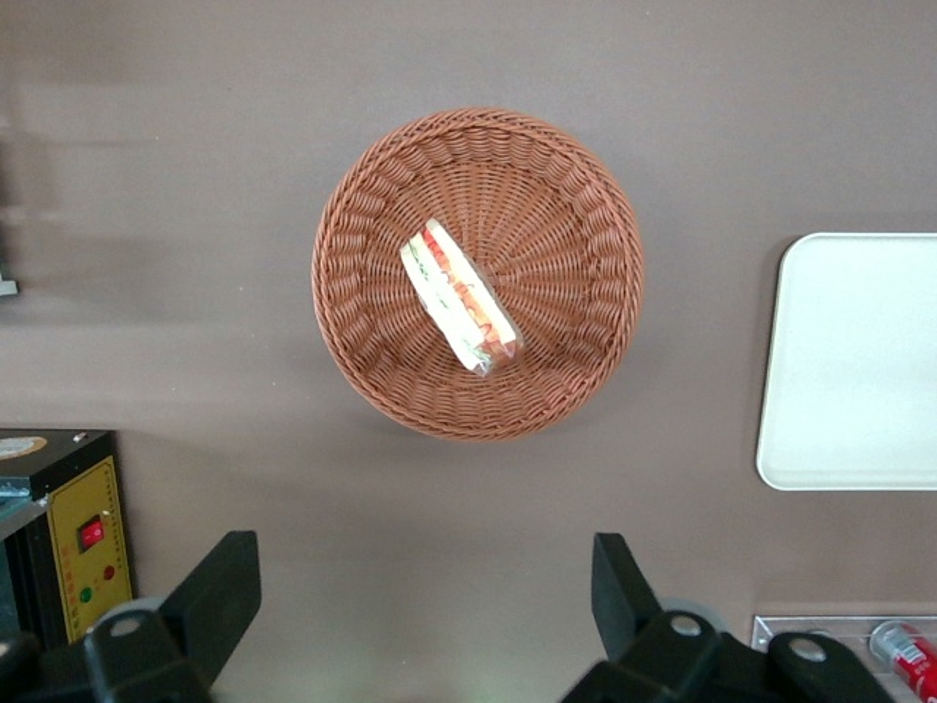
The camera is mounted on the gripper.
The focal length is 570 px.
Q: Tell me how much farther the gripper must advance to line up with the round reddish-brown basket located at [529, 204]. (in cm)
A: 39cm.
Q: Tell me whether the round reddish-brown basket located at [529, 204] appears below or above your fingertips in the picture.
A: Above.
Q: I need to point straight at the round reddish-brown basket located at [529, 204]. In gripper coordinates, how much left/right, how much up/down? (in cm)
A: Right: 7cm / up: 13cm.
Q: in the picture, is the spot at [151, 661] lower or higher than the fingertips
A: Lower.
